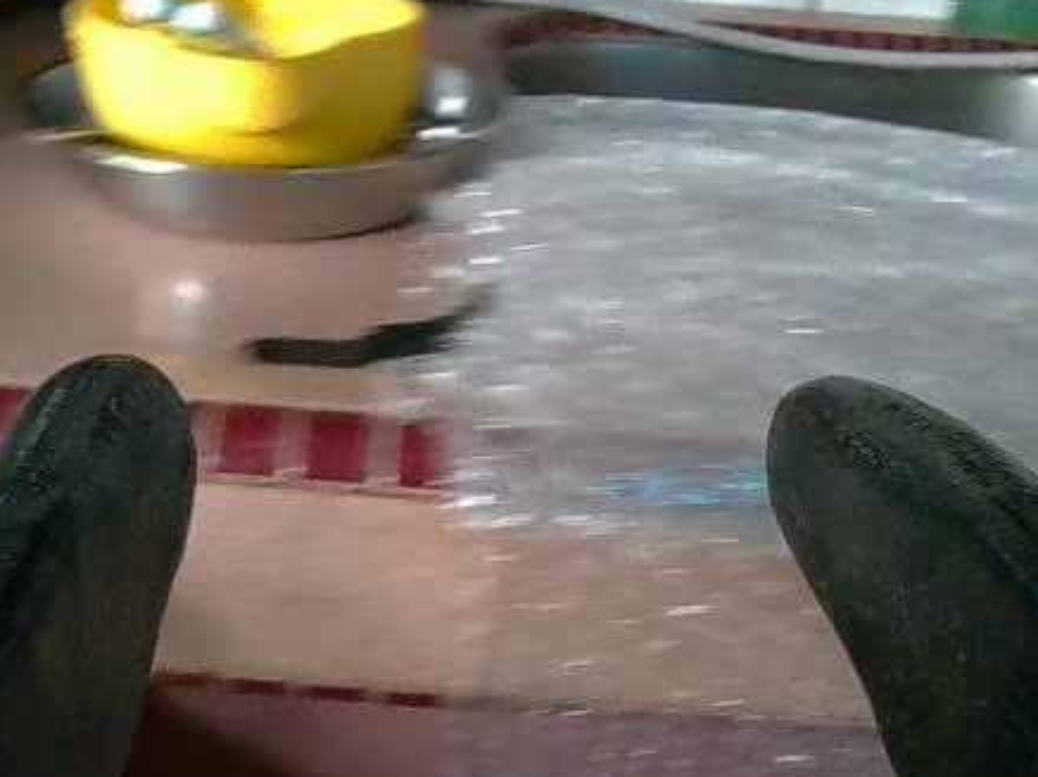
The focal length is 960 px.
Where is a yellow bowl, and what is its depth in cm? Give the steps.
Pixel: (331, 93)
Edges: (77, 65), (421, 65)
Size in pixels = 421 − 77 = 344 px
Actual size ≈ 10.5 cm
Depth = focal length × actual size ÷ size in pixels = 960 × 10.5 ÷ 344 = 29.3 cm
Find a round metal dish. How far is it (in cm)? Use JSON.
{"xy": [236, 203], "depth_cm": 27.0}
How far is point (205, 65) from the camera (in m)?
0.24
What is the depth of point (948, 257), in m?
0.25
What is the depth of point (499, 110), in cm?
32.0
